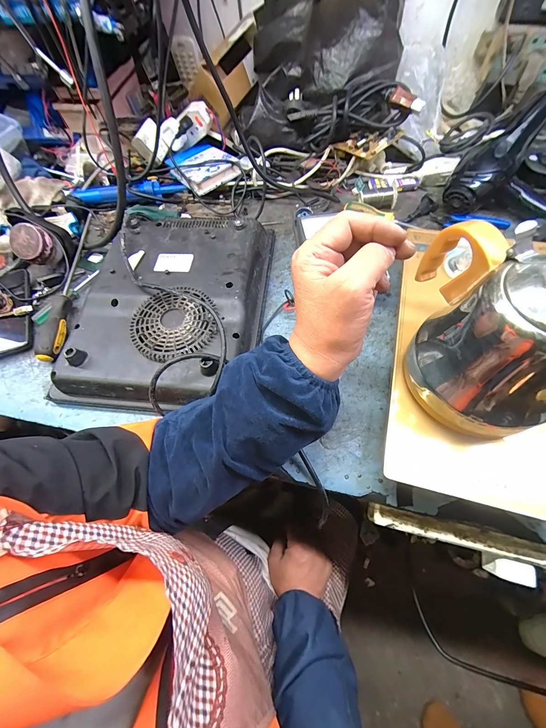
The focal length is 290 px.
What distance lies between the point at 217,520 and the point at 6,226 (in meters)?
0.642

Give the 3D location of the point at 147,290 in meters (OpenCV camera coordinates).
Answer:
(-0.179, -0.105, 0.410)

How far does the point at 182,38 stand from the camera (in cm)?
52.0

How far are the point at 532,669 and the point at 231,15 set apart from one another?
1.768 m

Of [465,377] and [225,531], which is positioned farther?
[225,531]

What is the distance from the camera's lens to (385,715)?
2.620 feet

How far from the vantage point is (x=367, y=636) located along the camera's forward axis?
88.0 cm

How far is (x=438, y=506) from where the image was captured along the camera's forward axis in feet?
1.040

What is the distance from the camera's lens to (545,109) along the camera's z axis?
0.485 m

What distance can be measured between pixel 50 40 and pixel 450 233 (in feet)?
2.027

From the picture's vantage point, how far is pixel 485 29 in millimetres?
522

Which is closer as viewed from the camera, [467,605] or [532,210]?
[532,210]

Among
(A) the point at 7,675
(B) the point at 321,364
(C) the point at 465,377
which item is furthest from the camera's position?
(C) the point at 465,377

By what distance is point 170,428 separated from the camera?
0.294 m

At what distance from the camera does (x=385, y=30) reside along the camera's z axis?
455 mm

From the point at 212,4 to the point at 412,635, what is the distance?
1.678 metres

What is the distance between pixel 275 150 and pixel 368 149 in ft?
0.564

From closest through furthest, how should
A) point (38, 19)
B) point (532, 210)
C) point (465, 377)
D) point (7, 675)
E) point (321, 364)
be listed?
point (7, 675) < point (321, 364) < point (465, 377) < point (38, 19) < point (532, 210)

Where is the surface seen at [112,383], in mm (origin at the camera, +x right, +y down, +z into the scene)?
(-207, 25, 368)

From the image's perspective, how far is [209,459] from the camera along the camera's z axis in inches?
10.14

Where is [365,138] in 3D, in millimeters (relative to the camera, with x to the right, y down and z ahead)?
(172, -418, 531)

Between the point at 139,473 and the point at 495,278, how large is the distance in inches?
13.91
